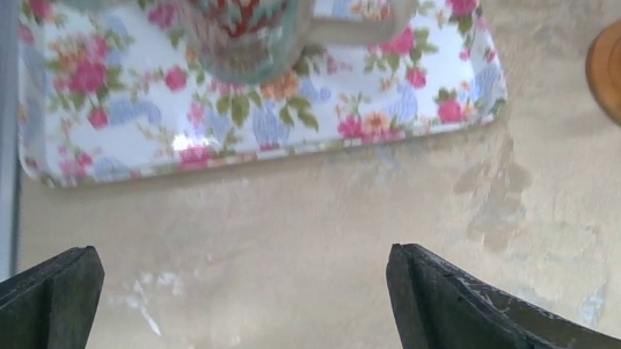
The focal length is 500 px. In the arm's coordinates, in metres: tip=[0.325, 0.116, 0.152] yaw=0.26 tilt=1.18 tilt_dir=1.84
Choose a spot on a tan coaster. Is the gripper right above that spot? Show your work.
Tan coaster: pixel (616, 42)
Spot straight below the gripper: (261, 304)
Gap right in the image ~ 0.231 m
Gap up in the image ~ 0.166 m
Image right, in the arm's axes = (cos(yaw), sin(yaw)) = (cos(0.26), sin(0.26)) = (0.966, 0.257)
Image up, in the arm's axes = (-sin(yaw), cos(yaw)) = (-0.257, 0.966)
Move = gap right * image right + gap up * image up = 0.231 * (0.966, 0.257) + 0.166 * (-0.257, 0.966) = (0.180, 0.220) m
Goal = tip + move = (0.325, 0.116) + (0.180, 0.220) = (0.505, 0.336) m
Length of the move = sqrt(0.180**2 + 0.220**2) = 0.284 m
Lined up (within 0.02 m)? 0.284 >= 0.02, so no
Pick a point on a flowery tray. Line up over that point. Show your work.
Flowery tray: pixel (129, 116)
Spot straight below the gripper: (261, 304)
Gap right in the image ~ -0.084 m
Gap up in the image ~ 0.113 m
Image right, in the arm's axes = (cos(yaw), sin(yaw)) = (cos(0.26), sin(0.26)) = (0.966, 0.257)
Image up, in the arm's axes = (-sin(yaw), cos(yaw)) = (-0.257, 0.966)
Move = gap right * image right + gap up * image up = -0.084 * (0.966, 0.257) + 0.113 * (-0.257, 0.966) = (-0.110, 0.088) m
Goal = tip + move = (0.325, 0.116) + (-0.110, 0.088) = (0.215, 0.204) m
Length of the move = sqrt((-0.110)**2 + 0.088**2) = 0.141 m
Lined up to begin with (within 0.02 m)? 0.141 >= 0.02, so no
